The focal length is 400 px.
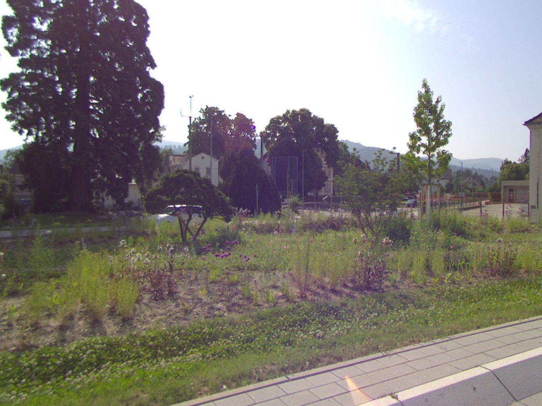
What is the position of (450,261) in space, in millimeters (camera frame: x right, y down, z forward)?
(3805, 1189, 8401)

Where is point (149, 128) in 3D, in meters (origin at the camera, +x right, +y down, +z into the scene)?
(-12.21, -7.18, 40.33)

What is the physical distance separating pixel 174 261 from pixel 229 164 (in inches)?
1426

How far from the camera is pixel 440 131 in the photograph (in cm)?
1622

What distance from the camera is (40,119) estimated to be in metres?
34.8

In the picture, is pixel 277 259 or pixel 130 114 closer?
pixel 277 259

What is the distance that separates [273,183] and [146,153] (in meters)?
14.5

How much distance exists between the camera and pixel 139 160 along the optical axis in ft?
123

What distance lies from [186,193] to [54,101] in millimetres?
24805

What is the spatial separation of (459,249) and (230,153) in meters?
37.7

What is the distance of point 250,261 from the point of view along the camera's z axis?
26.6 ft

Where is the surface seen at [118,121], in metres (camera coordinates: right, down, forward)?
(-12.87, -6.63, 34.02)

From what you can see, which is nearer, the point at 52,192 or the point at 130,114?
the point at 52,192

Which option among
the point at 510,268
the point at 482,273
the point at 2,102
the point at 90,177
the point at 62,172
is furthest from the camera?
the point at 90,177

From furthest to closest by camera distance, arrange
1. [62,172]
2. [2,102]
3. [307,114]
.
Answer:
[307,114], [62,172], [2,102]

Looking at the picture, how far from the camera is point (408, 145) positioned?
17119 mm

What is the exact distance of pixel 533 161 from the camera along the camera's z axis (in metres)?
34.7

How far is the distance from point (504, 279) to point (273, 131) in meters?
73.2

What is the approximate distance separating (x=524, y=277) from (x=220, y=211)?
29.0ft

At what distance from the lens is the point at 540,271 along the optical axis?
743 cm

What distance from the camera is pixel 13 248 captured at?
10460 millimetres

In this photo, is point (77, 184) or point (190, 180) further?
point (77, 184)

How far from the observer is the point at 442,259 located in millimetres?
8525
